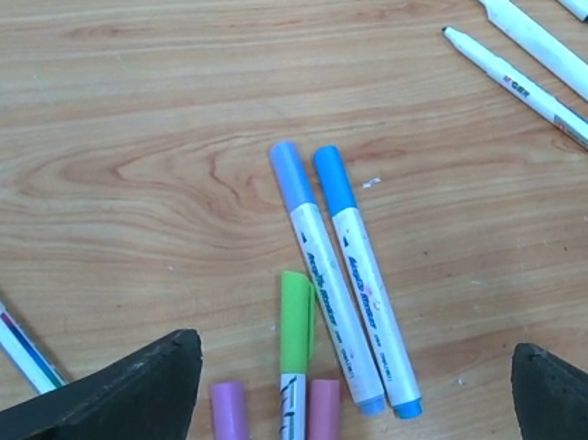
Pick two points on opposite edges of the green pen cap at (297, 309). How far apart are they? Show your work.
Real span ~ 4.1 cm
Opposite edges: (297, 273), (297, 373)
Apparent span = 373 - 273 = 100 px
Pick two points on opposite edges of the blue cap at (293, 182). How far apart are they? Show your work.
Real span ~ 2.8 cm
Opposite edges: (280, 144), (301, 204)
Apparent span = sqrt((301 - 280)**2 + (204 - 144)**2) = 64 px
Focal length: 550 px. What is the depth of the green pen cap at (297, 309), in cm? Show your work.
Depth = focal length * real span / apparent span = 550 * 4.1 / 100 = 22.6 cm
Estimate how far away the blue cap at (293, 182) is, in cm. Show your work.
Depth = focal length * real span / apparent span = 550 * 2.8 / 64 = 24.1 cm
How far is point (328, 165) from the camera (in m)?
0.243
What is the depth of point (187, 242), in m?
0.233
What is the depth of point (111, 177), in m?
0.233
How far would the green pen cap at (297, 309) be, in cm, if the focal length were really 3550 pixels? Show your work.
Depth = focal length * real span / apparent span = 3550 * 4.1 / 100 = 145.5 cm
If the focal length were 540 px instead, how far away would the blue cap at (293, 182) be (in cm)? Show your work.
Depth = focal length * real span / apparent span = 540 * 2.8 / 64 = 23.6 cm
